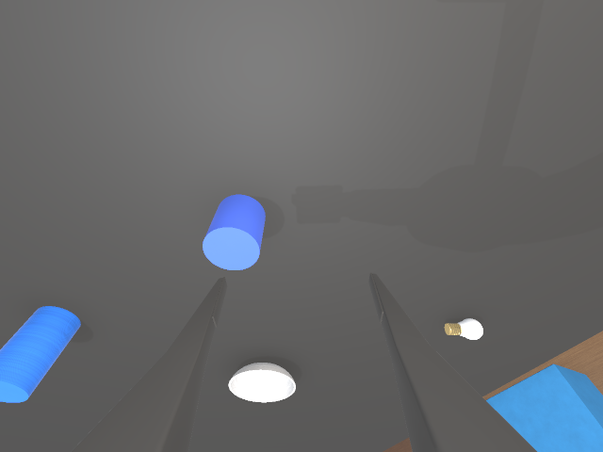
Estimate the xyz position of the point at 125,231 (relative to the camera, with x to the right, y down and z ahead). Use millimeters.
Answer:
(-167, 5, 268)

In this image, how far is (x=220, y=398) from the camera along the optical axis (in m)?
0.47

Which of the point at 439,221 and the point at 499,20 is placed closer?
the point at 499,20

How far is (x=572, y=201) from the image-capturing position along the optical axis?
25.5cm

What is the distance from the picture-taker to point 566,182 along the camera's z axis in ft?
0.80

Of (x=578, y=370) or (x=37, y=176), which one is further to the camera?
(x=578, y=370)

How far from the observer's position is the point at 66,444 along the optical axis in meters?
0.58

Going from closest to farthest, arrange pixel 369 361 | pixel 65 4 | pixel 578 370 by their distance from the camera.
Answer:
pixel 65 4 → pixel 369 361 → pixel 578 370

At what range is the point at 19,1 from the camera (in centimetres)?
16.9

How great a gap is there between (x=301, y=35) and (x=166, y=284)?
0.893ft

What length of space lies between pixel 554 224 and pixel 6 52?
0.46 metres

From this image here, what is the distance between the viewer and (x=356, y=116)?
0.689 feet

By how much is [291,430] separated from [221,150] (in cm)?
56.4

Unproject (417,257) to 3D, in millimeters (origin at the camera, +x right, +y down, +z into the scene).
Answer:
(120, 33, 292)

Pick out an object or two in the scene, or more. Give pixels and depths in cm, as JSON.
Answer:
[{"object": "cylinder", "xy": [236, 233], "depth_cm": 21.0}, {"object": "bulb", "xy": [465, 329], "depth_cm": 33.6}, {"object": "bowl", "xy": [262, 382], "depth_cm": 43.0}]

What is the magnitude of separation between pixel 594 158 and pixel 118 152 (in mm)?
384

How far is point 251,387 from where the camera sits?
427 millimetres

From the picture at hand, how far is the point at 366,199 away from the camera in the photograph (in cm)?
25.1
